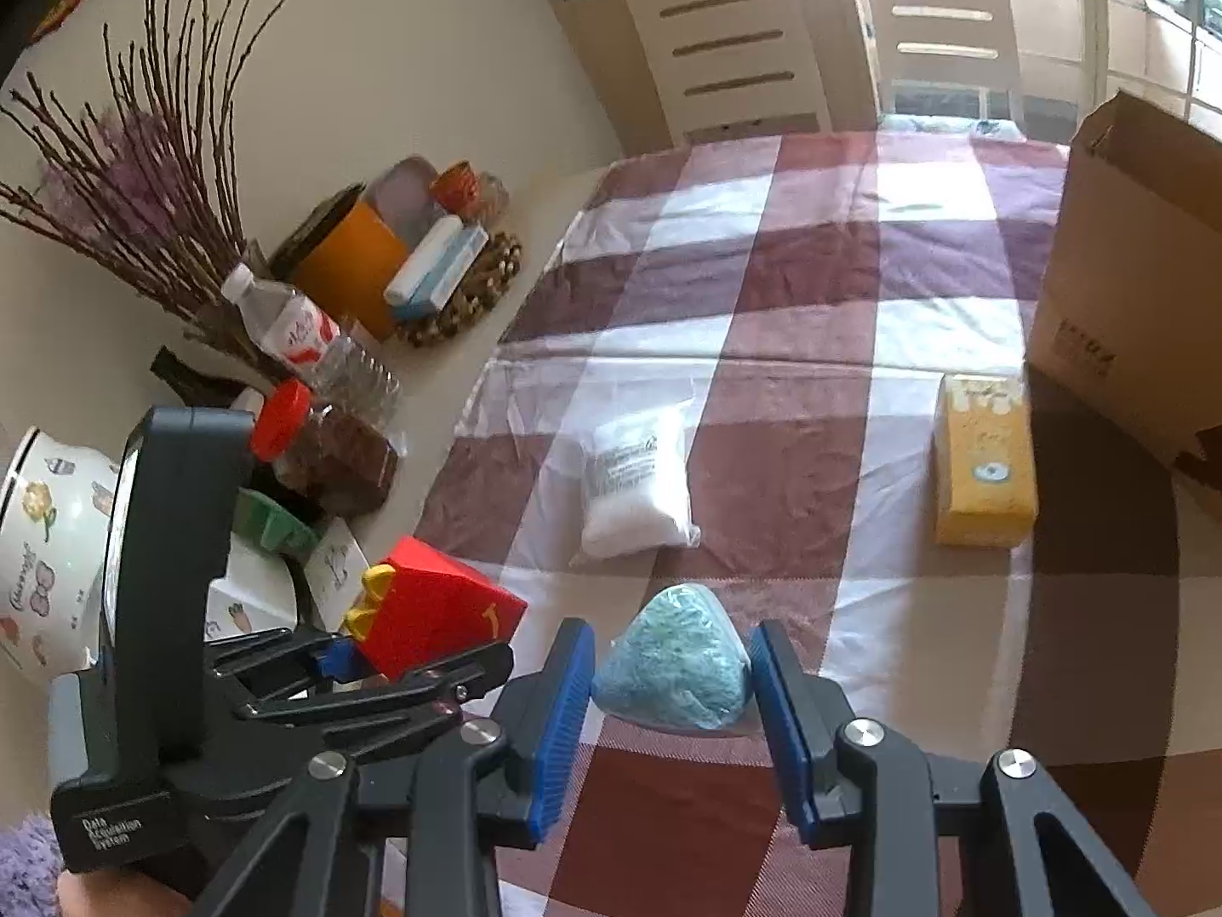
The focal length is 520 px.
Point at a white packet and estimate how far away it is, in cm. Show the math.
Position in the image: (635, 486)
Opposite edges: (582, 485), (686, 477)
Size in the image = sqrt((686 - 582)^2 + (485 - 477)^2) = 104 px
Physical size ≈ 6.3 cm
Distance from the camera = focal length * physical size / size in the image = 520 * 6.3 / 104 = 31.5 cm
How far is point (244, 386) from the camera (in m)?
0.423
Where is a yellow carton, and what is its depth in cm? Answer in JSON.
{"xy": [985, 455], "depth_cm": 22.2}
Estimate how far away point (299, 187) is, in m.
0.492
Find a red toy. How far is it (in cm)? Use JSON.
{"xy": [422, 610], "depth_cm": 16.8}
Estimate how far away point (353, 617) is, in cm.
15.5
